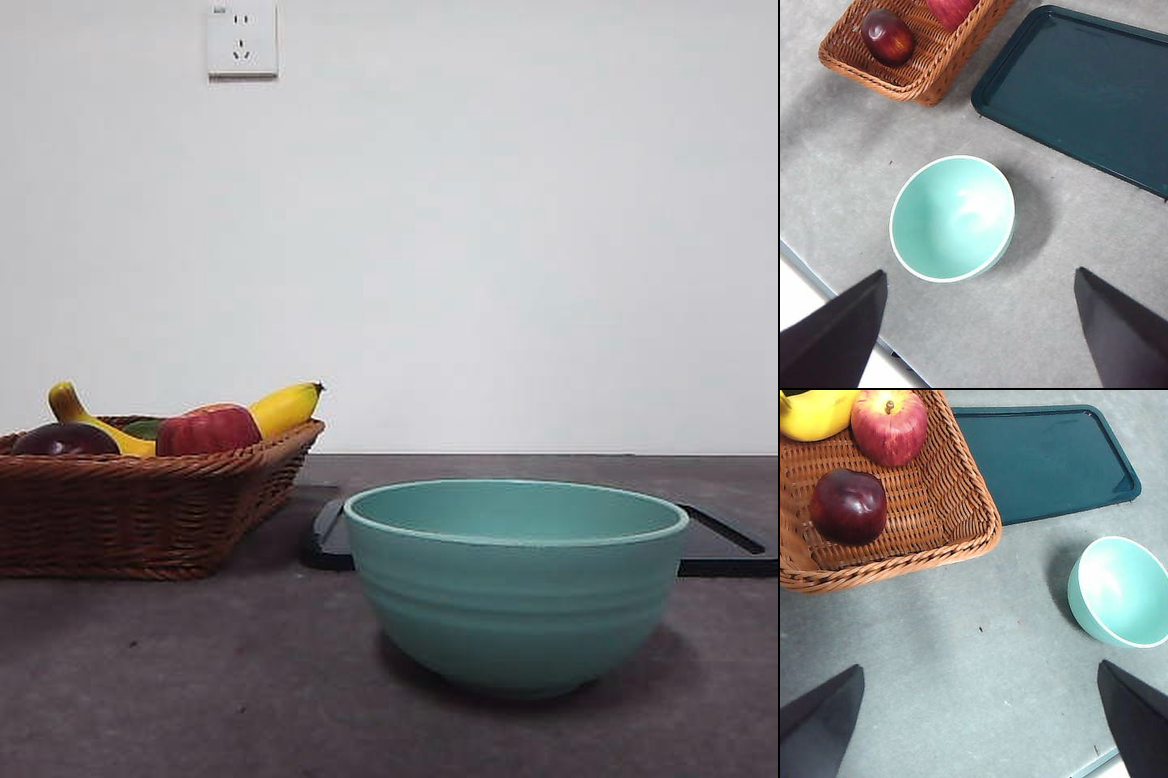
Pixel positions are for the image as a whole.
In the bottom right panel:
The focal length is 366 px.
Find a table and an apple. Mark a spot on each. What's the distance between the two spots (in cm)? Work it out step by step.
Table: pixel (959, 657), depth ≈ 34.4 cm
Apple: pixel (889, 425), depth ≈ 32.6 cm
Gap across the image ≈ 21.8 cm
Depth gap = 34.4 - 32.6 = 1.8 cm
Straight-line distance = sqrt(gap across the image^2 + depth gap^2) = sqrt(21.8^2 + 1.8^2) = 21.9 cm
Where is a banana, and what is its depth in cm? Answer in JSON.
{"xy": [810, 413], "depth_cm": 31.5}
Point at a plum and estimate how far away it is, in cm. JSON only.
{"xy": [848, 505], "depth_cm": 28.8}
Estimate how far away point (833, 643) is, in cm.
31.0
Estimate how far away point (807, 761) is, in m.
0.090
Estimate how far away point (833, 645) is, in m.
0.310
